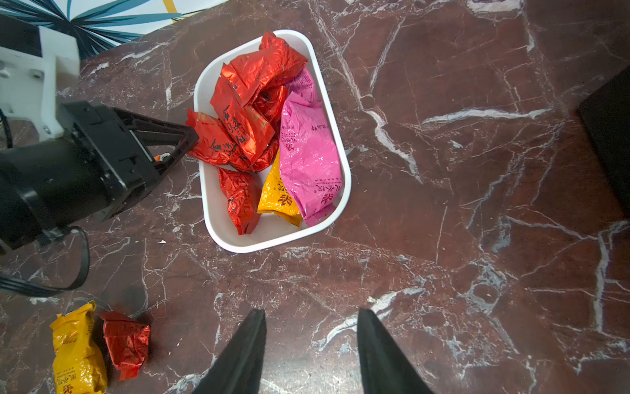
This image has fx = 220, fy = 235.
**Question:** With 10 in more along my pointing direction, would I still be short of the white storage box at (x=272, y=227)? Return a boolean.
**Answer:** false

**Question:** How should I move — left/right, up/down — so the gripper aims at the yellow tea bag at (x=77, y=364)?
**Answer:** Roughly 11.4 in to the left and 8.3 in down.

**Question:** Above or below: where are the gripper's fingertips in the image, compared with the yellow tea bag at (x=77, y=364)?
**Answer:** In the image, the gripper's fingertips are above the yellow tea bag at (x=77, y=364).

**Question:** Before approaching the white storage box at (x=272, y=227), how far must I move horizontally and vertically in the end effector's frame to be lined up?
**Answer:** The in-plane displacement from the gripper axis to the white storage box at (x=272, y=227) amounts to 2.0 in to the left and 3.0 in down.

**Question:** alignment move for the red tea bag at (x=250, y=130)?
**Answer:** Shift 2.8 in to the left and 1.4 in up.

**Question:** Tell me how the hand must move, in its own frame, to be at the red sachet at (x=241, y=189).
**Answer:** The hand-frame displacement from the fingertips to the red sachet at (x=241, y=189) is 3.2 in to the left, 0.9 in down and 6.6 in forward.

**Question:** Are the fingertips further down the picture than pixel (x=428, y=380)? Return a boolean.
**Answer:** False.

